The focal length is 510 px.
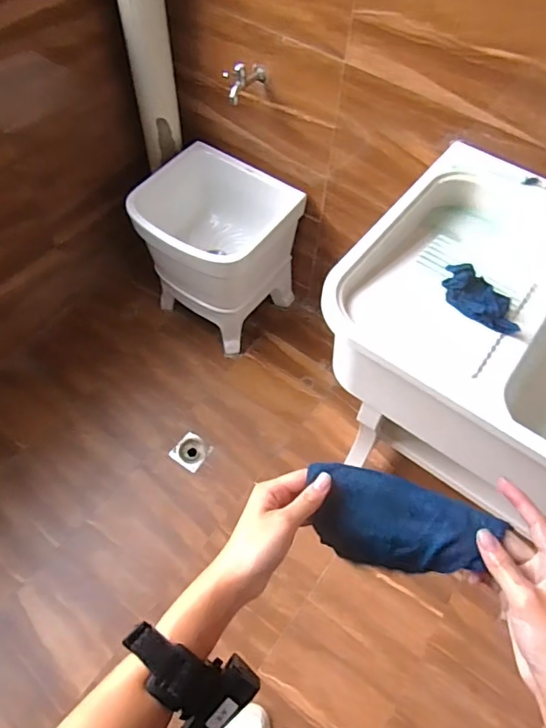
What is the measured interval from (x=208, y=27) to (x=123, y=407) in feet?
3.672

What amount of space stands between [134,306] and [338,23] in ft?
3.601

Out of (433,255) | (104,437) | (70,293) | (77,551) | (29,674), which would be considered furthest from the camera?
(70,293)

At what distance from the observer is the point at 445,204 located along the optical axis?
105.0cm

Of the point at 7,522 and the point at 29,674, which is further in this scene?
the point at 7,522

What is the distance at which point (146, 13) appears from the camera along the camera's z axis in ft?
4.272

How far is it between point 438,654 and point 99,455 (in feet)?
3.520

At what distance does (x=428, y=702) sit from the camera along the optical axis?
1242mm

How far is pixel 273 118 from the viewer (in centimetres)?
138.6

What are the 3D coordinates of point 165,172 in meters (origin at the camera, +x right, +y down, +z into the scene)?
(-0.313, -0.558, 1.486)

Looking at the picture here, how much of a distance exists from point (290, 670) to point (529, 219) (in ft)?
3.930

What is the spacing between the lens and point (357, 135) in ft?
4.178

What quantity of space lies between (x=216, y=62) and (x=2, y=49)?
0.544 metres

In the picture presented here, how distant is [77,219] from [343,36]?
102.8cm

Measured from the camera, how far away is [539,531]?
1.263 ft

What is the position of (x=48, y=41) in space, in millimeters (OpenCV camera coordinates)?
(-599, -861, 1361)

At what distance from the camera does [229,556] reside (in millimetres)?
402

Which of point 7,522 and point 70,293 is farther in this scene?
point 70,293

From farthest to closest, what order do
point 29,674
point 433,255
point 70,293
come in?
point 70,293 > point 29,674 > point 433,255

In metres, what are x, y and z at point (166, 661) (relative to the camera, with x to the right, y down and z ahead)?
(-0.075, 0.210, 0.360)

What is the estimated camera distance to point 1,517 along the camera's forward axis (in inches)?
56.42

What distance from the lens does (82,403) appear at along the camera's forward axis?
1.693 meters
